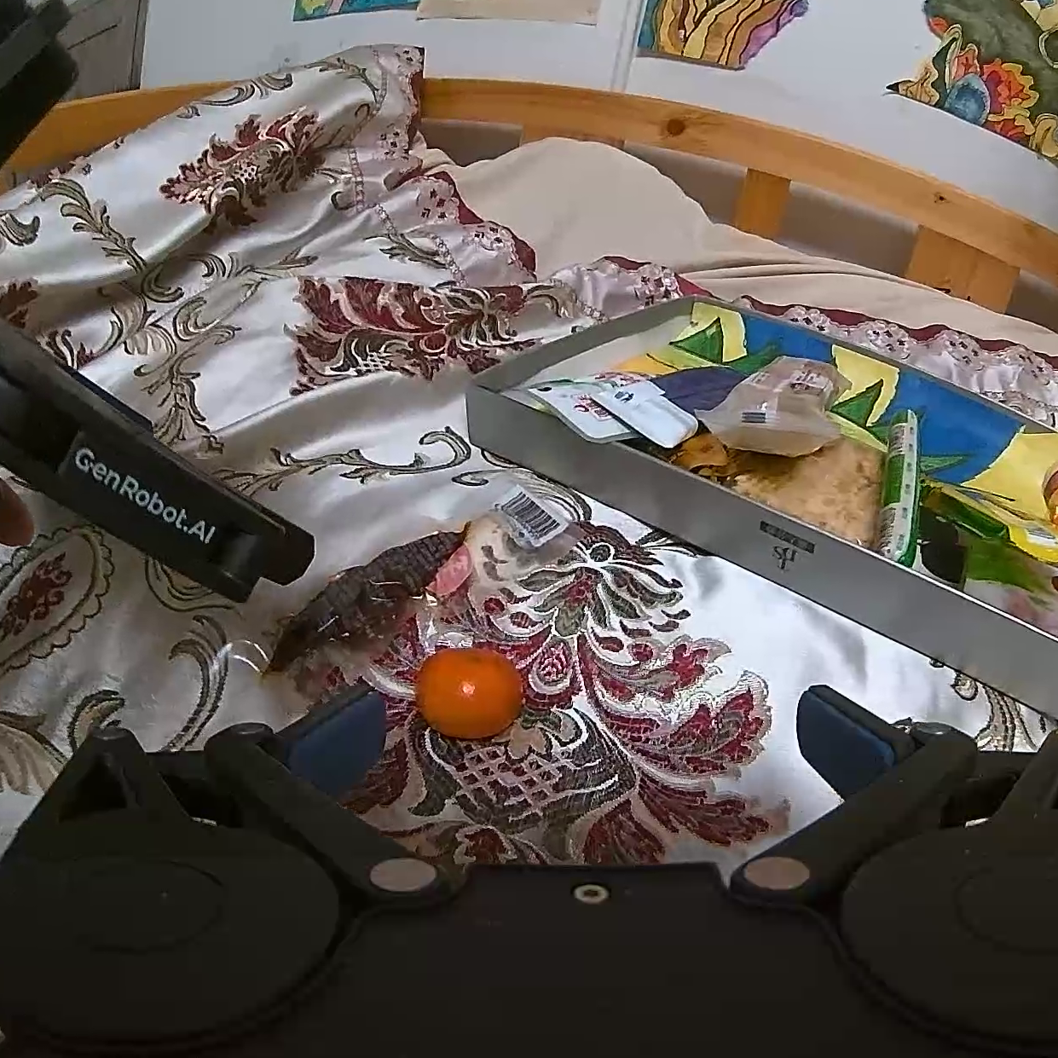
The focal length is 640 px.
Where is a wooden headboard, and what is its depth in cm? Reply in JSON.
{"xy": [840, 181], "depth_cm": 53.7}
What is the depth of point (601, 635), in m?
0.23
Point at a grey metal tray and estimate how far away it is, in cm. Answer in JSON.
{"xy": [754, 536], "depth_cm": 25.0}
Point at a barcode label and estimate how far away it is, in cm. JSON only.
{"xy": [530, 517], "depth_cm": 24.6}
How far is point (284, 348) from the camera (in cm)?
32.7
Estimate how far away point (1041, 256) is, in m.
0.49
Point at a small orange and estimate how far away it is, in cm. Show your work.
Pixel: (469, 690)
Edges: (415, 694), (524, 694)
Span in pixels = 524 − 415 = 109 px
Physical span ≈ 3.5 cm
Distance from the camera = focal length × physical span / span in pixels = 640 × 3.5 / 109 = 20.6 cm
